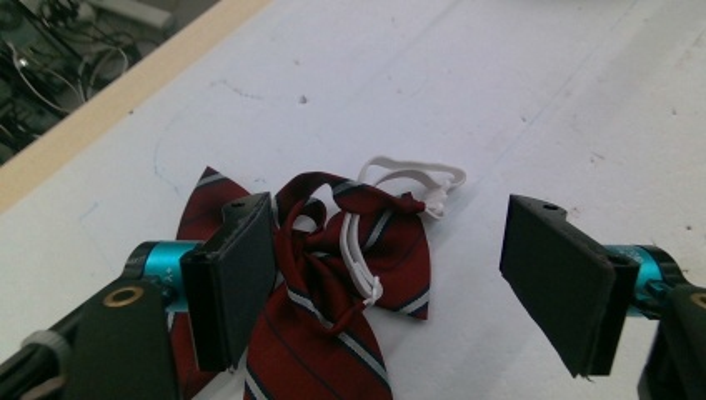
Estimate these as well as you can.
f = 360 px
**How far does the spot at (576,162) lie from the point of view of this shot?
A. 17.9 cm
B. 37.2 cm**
A

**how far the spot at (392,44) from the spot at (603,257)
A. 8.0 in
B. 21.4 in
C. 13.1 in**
A

